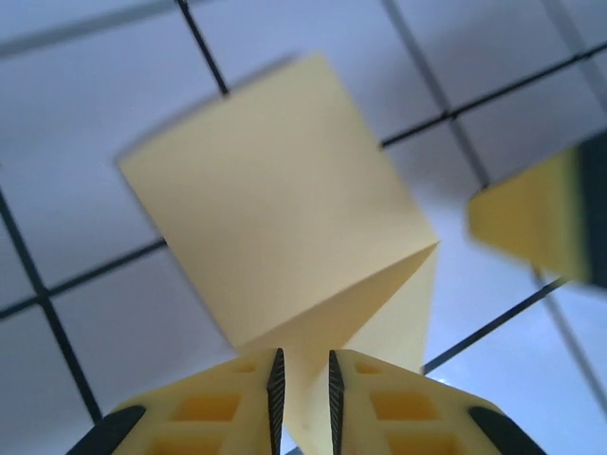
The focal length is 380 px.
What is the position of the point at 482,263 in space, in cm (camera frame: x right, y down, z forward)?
(8.8, 1.7, 18.1)

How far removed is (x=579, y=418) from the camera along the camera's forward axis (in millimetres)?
178

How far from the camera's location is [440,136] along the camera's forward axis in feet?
0.62

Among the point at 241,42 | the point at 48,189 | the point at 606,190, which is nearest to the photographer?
the point at 606,190

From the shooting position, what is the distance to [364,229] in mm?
172

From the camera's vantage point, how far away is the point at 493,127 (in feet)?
0.64

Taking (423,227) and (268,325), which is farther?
(423,227)

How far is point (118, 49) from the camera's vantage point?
0.16 metres

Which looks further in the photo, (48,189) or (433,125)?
(433,125)

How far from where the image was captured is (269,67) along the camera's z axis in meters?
0.18

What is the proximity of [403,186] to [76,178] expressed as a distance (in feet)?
0.47

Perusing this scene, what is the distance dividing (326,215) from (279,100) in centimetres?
5.8

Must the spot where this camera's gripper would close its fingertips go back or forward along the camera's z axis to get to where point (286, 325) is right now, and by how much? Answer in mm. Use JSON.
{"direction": "forward", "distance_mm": 64}

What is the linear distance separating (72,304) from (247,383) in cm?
10.5

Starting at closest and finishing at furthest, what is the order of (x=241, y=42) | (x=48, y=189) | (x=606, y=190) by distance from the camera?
1. (x=606, y=190)
2. (x=48, y=189)
3. (x=241, y=42)

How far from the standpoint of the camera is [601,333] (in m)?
0.19

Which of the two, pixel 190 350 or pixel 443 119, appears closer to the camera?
pixel 190 350

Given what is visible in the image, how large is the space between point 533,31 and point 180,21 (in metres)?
0.19

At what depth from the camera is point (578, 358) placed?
0.601ft

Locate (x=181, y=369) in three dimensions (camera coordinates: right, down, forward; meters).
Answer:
(-0.047, 0.055, 0.147)

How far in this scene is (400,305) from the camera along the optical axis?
0.17 metres

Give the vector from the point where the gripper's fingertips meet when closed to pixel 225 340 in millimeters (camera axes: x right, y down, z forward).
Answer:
(-32, 11, 58)

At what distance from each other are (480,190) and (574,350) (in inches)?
3.60

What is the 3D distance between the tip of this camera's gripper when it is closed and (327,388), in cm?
6.9

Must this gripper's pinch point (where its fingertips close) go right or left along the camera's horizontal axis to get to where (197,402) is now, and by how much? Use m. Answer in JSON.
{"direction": "left", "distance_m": 0.021}

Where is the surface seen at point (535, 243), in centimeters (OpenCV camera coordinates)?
(6.5, 0.4, 10.3)

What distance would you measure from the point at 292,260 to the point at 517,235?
0.285 ft
